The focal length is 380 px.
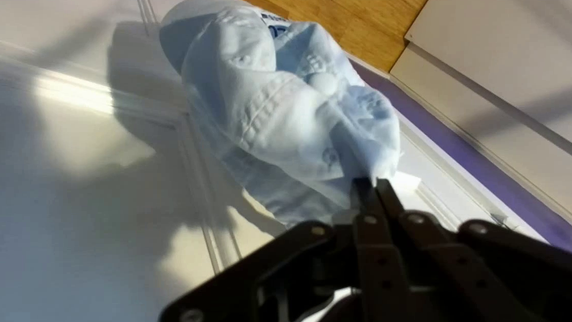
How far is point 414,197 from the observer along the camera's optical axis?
0.534 meters

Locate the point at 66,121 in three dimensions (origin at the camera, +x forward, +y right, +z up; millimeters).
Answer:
(298, -169, 31)

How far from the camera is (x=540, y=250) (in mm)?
105

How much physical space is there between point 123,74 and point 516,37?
3.757 ft

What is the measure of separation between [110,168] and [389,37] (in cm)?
140.1

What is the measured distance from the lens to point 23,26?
1.206 ft

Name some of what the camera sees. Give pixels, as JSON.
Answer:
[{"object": "brim", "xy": [179, 37]}]

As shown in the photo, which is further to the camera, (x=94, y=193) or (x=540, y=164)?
(x=540, y=164)

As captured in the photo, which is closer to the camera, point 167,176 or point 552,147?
point 167,176

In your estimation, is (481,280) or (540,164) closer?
(481,280)

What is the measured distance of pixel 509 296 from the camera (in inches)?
3.19

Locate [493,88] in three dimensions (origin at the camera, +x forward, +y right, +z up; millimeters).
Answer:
(1131, 641, 223)

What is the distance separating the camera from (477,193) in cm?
61.7

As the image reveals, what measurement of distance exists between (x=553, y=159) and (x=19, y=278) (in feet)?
3.787

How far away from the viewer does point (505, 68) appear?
110.8cm

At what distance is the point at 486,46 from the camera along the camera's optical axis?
46.13 inches

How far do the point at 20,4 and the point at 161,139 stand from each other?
0.230 metres

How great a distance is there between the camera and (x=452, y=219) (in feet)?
1.646
